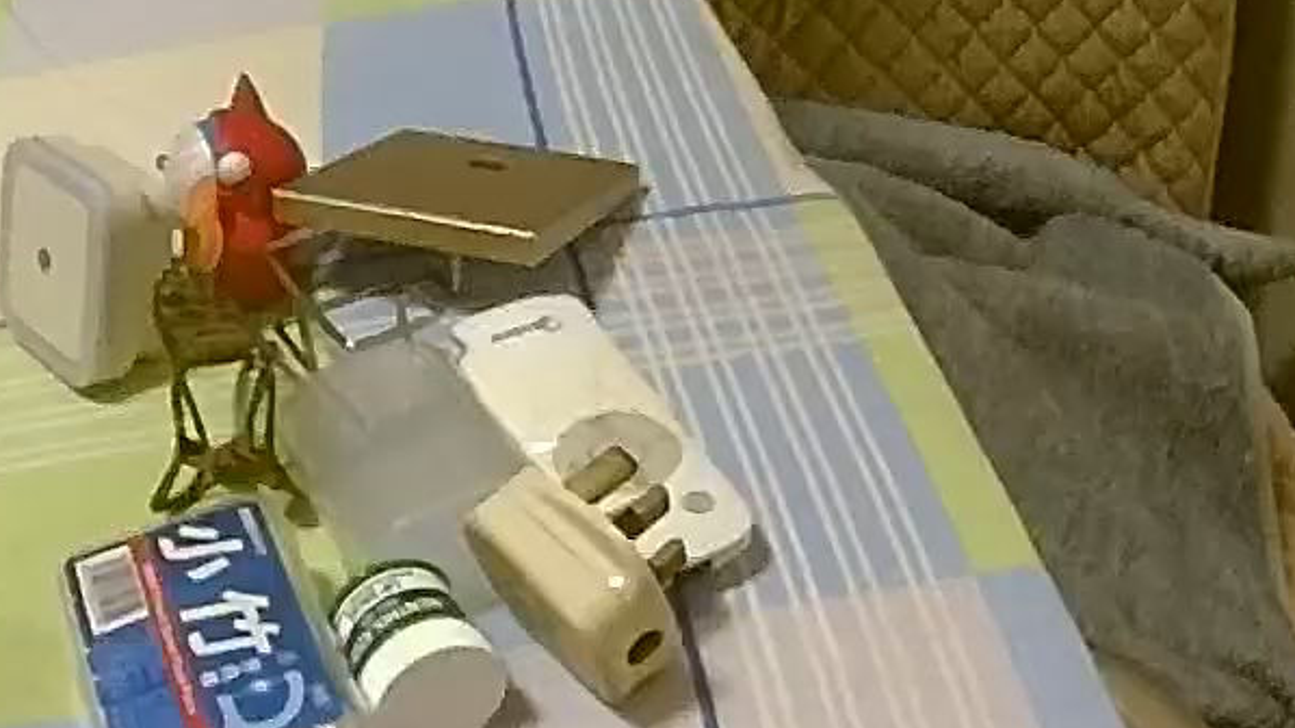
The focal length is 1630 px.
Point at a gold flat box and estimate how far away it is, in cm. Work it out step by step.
Pixel: (462, 200)
Edge pixels: (307, 173), (620, 221)
Size in pixels = sqrt((620 - 307)^2 + (221 - 173)^2) = 317 px
Physical size: about 9.8 cm
Depth = focal length * physical size / size in pixels = 1630 * 9.8 / 317 = 50.4 cm
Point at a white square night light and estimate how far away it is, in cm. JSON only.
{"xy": [66, 265], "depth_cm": 45.8}
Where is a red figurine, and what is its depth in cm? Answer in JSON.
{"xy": [239, 200], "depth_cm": 47.9}
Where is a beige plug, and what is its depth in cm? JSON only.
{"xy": [574, 568], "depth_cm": 34.4}
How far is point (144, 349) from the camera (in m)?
0.472
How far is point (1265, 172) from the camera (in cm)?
102.0
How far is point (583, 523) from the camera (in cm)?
34.7
